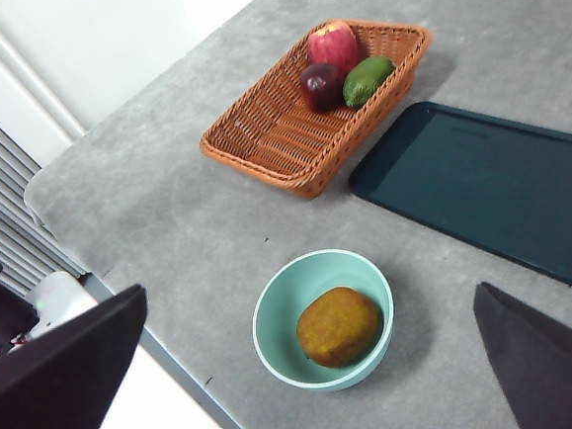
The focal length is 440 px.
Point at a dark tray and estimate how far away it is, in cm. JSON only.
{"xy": [499, 186], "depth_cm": 45.2}
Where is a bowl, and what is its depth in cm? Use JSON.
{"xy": [279, 348], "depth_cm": 37.9}
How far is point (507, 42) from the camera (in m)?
0.602
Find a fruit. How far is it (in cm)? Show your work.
Location: (340, 326)
Edge pixels: (308, 357), (368, 297)
Span in pixels = sqrt((368 - 308)^2 + (357 - 297)^2) = 85 px
Real span ≈ 6.9 cm
Depth = focal length * real span / span in pixels = 440 * 6.9 / 85 = 35.7 cm
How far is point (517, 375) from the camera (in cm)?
10.1
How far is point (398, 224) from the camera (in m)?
0.465
